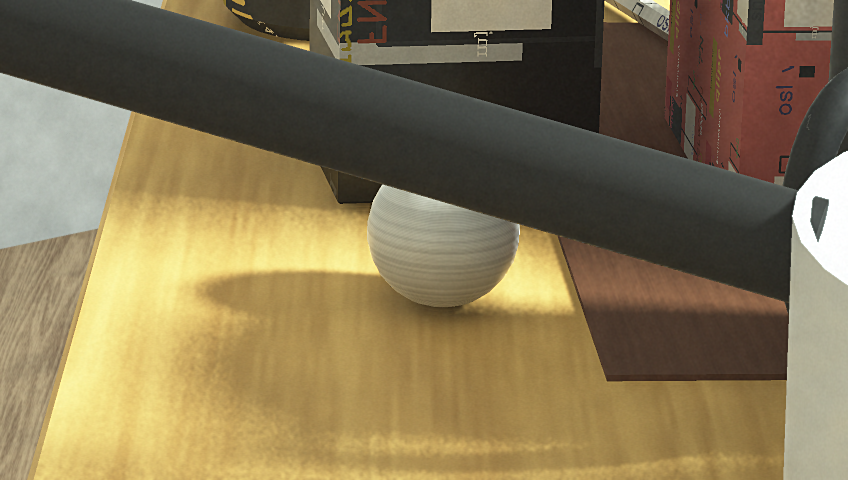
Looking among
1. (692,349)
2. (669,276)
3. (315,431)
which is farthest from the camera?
(669,276)

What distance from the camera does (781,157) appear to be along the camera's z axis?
0.862 metres

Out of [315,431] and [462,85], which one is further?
[462,85]

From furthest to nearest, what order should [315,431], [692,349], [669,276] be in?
[669,276] > [692,349] > [315,431]

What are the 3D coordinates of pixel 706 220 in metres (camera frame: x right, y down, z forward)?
(0.055, -0.004, 0.608)

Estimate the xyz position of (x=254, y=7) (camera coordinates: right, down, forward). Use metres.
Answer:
(-0.057, -0.079, 1.062)

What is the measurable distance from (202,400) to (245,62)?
0.150 m

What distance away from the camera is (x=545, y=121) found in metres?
0.622

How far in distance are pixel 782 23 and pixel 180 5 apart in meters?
0.313

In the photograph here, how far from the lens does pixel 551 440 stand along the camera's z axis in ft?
2.418

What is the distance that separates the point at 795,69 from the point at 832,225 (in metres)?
0.228

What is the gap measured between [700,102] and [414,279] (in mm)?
150

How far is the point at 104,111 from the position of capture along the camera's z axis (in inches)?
143.96

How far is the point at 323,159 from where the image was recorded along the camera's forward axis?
0.627 metres

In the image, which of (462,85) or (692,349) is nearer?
(692,349)

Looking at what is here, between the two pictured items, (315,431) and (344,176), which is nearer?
(315,431)

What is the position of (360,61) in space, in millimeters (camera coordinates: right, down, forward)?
(-18, -50, 880)

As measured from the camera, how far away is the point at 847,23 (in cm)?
73.1

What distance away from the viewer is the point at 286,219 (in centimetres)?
88.5

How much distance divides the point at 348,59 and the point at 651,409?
171 mm

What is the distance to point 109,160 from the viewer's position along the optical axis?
3.680 meters

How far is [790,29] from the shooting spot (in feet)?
2.789

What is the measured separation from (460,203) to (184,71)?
6.1 cm
